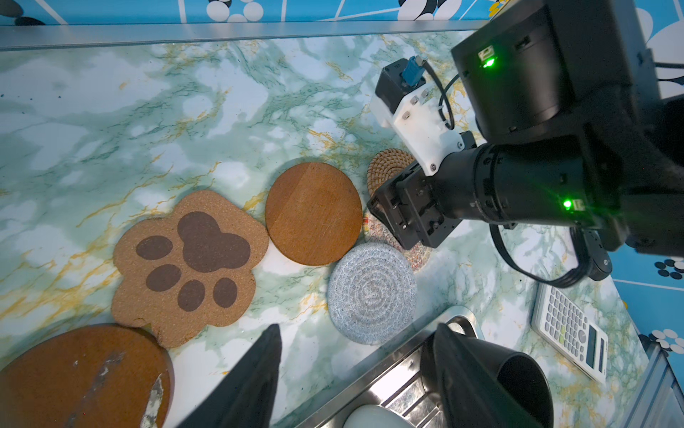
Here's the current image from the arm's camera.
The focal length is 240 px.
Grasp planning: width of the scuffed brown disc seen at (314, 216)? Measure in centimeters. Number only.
10.9
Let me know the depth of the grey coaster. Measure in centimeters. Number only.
28.7
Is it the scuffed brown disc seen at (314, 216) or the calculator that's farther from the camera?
calculator
